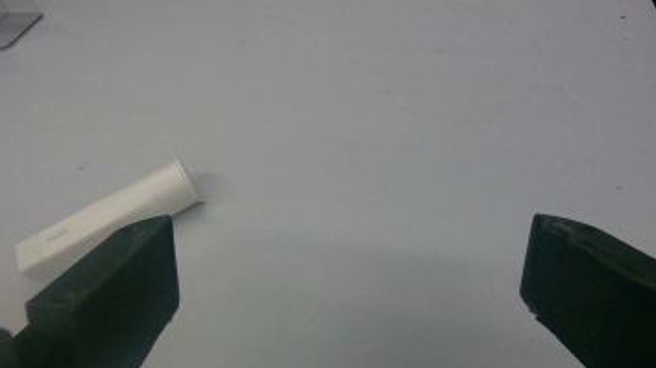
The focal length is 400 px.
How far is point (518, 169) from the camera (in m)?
0.203
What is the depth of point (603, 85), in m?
0.230
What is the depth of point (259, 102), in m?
0.260
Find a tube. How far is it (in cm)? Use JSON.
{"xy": [106, 219], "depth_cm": 19.3}
